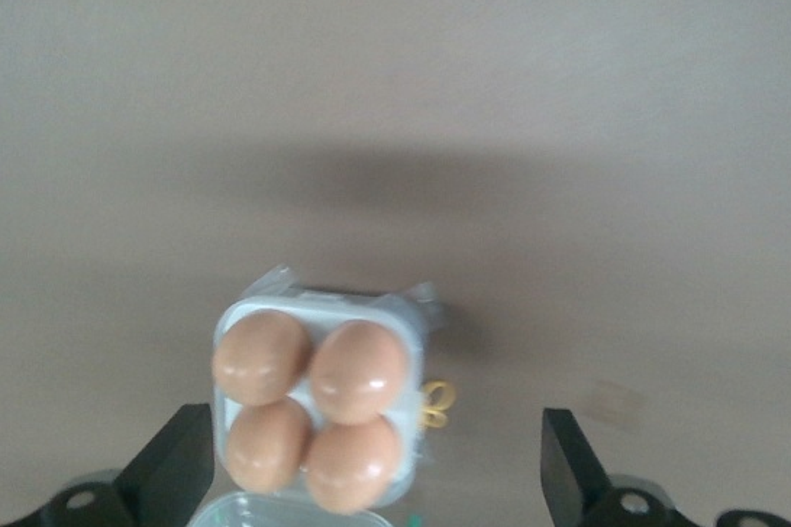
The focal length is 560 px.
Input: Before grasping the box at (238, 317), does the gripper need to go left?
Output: Yes.
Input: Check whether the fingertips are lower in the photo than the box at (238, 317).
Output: Yes.
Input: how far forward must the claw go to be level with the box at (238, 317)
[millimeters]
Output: 111
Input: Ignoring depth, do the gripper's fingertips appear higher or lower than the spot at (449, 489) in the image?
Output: Higher.
